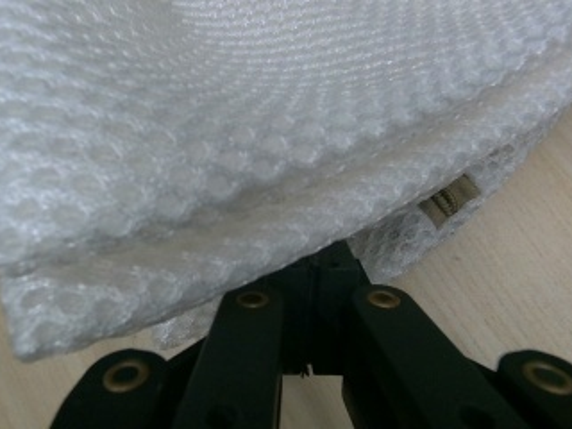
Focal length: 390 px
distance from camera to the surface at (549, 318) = 110 mm
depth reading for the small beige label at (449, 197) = 95 mm
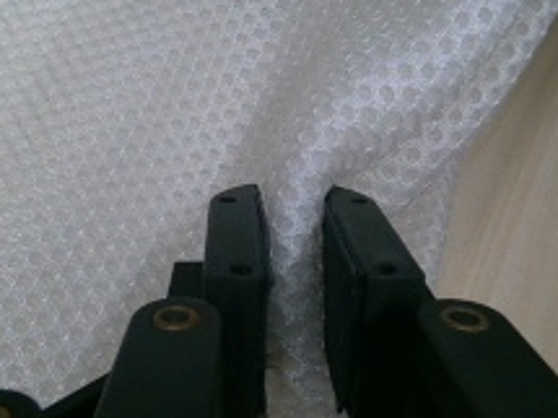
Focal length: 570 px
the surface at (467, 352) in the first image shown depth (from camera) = 109 mm
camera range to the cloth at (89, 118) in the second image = 143 mm
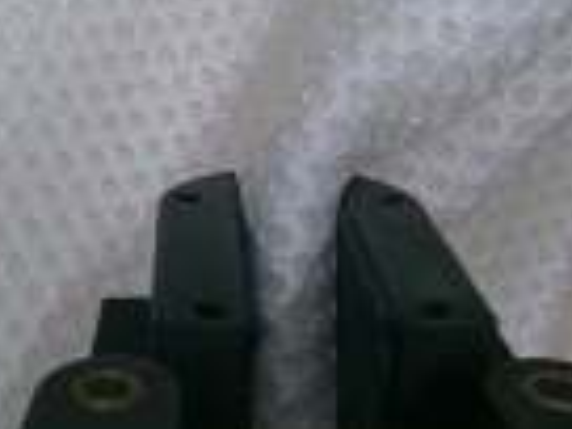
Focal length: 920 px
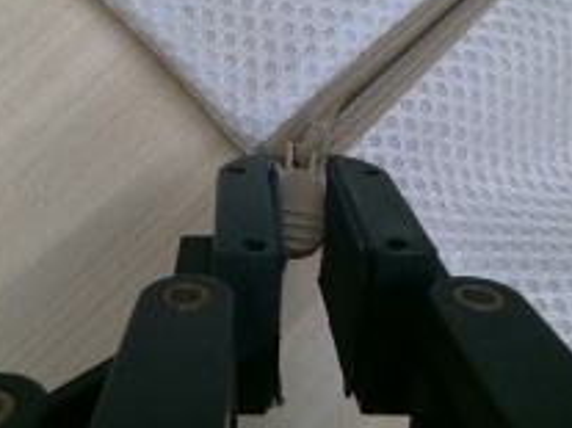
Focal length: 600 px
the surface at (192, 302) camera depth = 73 mm
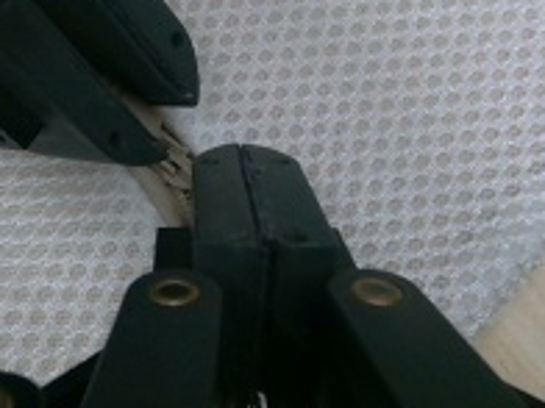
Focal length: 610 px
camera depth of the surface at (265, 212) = 73 mm
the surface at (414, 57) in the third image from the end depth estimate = 109 mm
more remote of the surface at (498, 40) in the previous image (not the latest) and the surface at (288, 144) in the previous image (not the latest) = the surface at (498, 40) in the previous image (not the latest)
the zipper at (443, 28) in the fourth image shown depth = 146 mm
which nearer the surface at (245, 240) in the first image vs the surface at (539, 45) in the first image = the surface at (245, 240) in the first image
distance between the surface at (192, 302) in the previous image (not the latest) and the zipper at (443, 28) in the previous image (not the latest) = 104 mm
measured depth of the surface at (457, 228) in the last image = 119 mm
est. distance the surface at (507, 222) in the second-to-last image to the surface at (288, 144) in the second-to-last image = 54 mm
